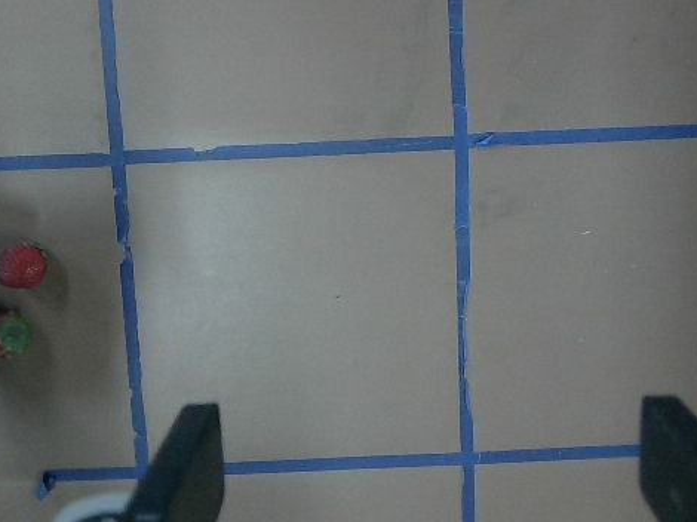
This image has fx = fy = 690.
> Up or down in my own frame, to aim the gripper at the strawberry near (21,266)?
Down
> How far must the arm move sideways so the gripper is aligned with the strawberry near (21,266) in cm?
Left 25 centimeters
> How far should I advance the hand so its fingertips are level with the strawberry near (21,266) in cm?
30 centimeters
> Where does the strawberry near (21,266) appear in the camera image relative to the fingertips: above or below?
Above
